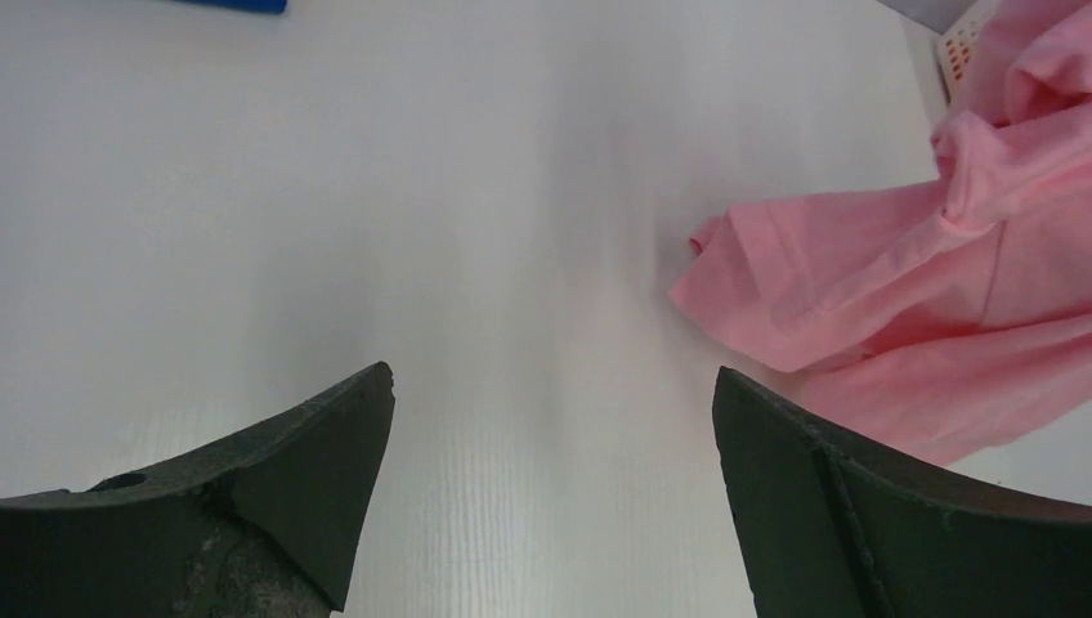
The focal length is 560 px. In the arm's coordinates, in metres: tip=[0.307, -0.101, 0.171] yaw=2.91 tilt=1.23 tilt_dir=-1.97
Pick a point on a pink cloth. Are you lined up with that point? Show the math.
Pink cloth: pixel (908, 290)
Where the gripper would land if lowered straight down: (420, 430)
Offset right in the image ≈ 0.188 m
Offset up in the image ≈ 0.060 m
Image right, in the arm's axes = (cos(yaw), sin(yaw)) = (cos(2.91), sin(2.91)) = (-0.973, 0.230)
Image up, in the arm's axes = (-sin(yaw), cos(yaw)) = (-0.230, -0.973)
Move = offset right × image right + offset up × image up = 0.188 × (-0.973, 0.230) + 0.060 × (-0.230, -0.973) = (-0.197, -0.015) m
New position = tip + move = (0.307, -0.101) + (-0.197, -0.015) = (0.110, -0.116) m
Length of the move = √((-0.197)² + (-0.015)²) = 0.198 m
Lined up (within 0.02 m)? 0.198 ≥ 0.02, so no
